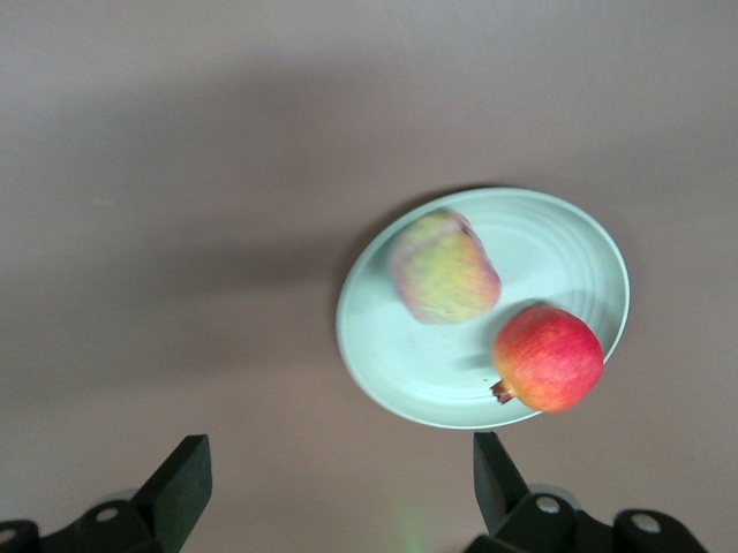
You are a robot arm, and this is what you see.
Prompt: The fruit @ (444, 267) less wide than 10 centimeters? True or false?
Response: True

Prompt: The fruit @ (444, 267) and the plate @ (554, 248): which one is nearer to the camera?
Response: fruit

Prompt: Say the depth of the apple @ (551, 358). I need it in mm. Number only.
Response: 312

